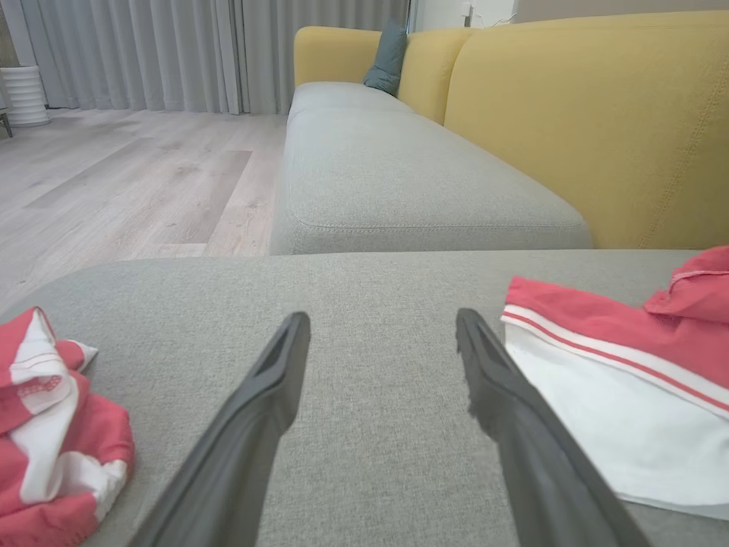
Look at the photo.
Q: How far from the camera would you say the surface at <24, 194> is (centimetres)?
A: around 148.5 centimetres
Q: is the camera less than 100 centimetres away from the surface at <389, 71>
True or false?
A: false
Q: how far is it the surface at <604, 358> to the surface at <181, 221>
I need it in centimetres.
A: around 138.7 centimetres
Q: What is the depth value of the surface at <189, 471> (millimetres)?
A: around 62 millimetres
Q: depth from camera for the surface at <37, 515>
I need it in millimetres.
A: around 138 millimetres
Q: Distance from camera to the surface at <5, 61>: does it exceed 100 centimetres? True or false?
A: true
